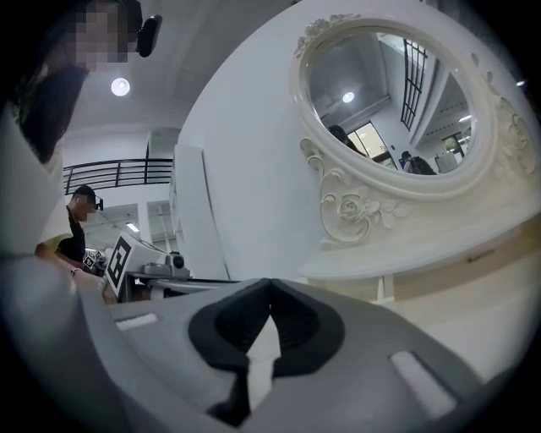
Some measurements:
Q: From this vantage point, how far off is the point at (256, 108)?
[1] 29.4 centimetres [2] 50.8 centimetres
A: 2
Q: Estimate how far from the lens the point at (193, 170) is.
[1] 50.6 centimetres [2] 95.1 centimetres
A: 2
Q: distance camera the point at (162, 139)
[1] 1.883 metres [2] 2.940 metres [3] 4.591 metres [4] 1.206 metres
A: 2
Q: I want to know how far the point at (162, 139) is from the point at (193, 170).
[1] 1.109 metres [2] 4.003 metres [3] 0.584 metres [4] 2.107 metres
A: 2
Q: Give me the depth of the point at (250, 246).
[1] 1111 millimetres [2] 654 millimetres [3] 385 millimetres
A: 2
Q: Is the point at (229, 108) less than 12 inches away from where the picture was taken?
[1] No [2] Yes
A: 1
